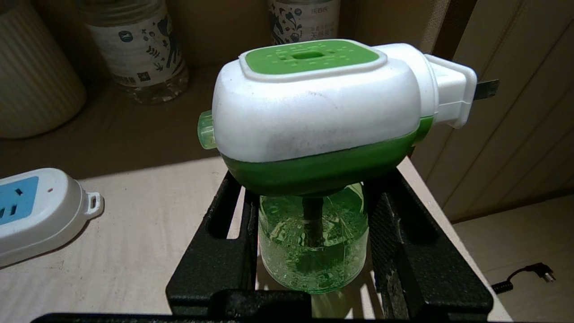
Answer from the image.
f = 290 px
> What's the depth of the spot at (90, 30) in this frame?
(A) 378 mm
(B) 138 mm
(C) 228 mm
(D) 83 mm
(C) 228 mm
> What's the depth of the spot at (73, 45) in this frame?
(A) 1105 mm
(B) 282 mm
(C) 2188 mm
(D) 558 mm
(B) 282 mm
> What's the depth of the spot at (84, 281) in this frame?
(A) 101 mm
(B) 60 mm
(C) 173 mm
(C) 173 mm
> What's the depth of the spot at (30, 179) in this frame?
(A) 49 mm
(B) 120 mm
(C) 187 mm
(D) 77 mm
(C) 187 mm
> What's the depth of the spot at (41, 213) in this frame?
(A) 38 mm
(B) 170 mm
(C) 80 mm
(B) 170 mm
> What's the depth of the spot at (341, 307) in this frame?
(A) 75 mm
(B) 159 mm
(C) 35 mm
(B) 159 mm
